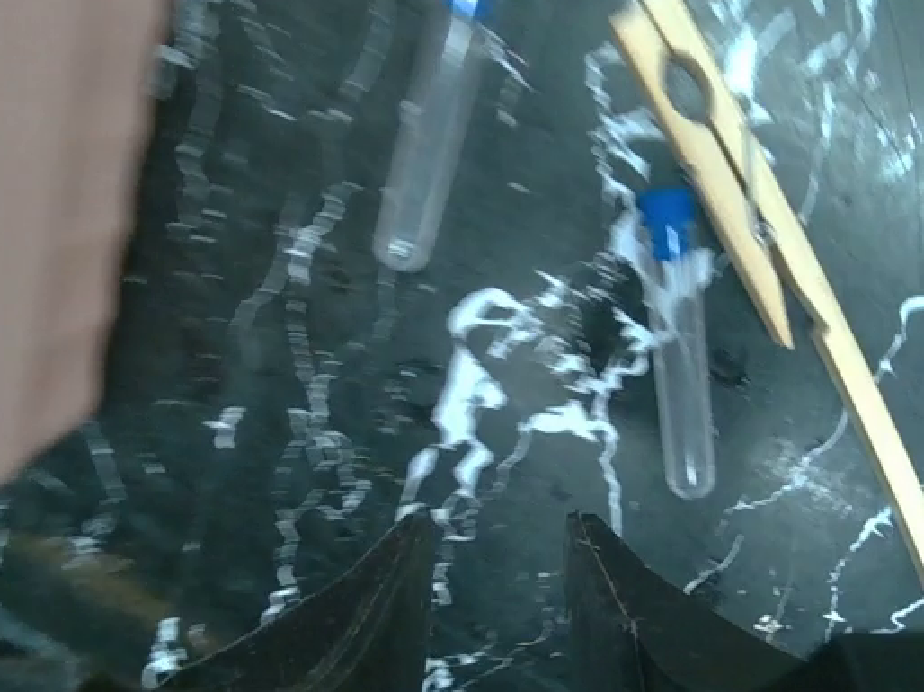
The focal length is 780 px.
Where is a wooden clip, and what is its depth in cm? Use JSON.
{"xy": [657, 36], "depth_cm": 18.3}
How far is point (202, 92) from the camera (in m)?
0.222
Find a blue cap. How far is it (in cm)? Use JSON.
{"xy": [667, 202], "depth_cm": 19.6}
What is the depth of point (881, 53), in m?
0.180
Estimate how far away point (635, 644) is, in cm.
8.1
